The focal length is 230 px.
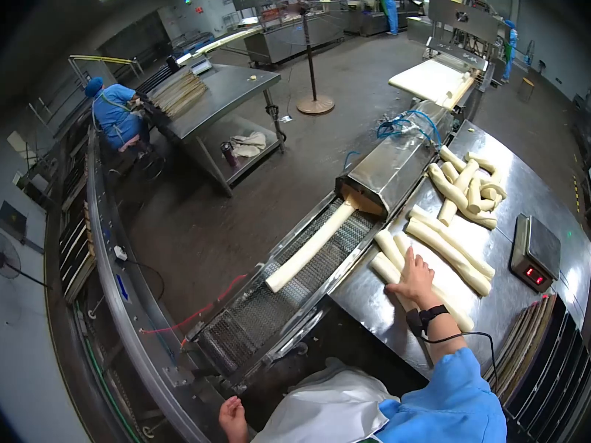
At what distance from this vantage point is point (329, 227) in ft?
2.32

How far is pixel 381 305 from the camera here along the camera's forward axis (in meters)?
0.58

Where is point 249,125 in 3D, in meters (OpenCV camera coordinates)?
(-0.431, -0.908, 1.980)

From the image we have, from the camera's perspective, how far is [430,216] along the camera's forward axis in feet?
2.19

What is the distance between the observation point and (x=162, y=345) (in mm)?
700

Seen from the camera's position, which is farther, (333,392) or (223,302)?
(223,302)

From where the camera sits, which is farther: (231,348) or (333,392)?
(231,348)

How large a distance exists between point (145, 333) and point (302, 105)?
232.7 centimetres

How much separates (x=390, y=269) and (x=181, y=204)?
6.248 ft

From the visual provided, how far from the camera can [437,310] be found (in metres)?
0.40

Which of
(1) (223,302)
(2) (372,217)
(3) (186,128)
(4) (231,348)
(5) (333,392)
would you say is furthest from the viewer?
(3) (186,128)

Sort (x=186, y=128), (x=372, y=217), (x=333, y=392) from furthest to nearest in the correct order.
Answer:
(x=186, y=128)
(x=372, y=217)
(x=333, y=392)

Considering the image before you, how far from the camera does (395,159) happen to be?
682 mm

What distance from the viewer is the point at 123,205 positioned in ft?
6.64

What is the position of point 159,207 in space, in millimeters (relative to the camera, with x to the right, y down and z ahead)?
(-1340, -149, 1955)

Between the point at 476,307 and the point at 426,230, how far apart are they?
31.4 cm

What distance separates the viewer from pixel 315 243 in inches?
27.30

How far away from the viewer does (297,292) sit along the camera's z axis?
2.118 feet

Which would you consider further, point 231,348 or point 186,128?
point 186,128

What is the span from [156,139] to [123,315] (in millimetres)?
2040

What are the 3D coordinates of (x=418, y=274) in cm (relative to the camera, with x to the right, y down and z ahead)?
(32.9, 14.0, 53.4)

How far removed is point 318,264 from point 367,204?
24.1cm

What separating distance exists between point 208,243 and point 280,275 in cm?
118.2
